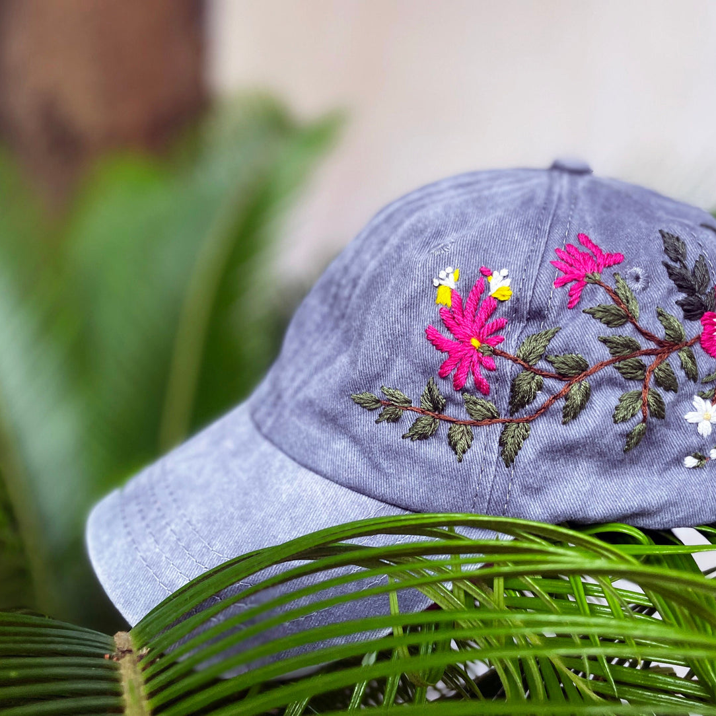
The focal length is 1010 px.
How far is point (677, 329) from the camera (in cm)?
33.8
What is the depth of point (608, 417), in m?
0.33
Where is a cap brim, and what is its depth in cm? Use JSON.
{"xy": [213, 514], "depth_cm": 36.6}
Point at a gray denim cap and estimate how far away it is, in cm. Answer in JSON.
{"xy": [484, 381], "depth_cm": 33.6}
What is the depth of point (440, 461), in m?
0.34
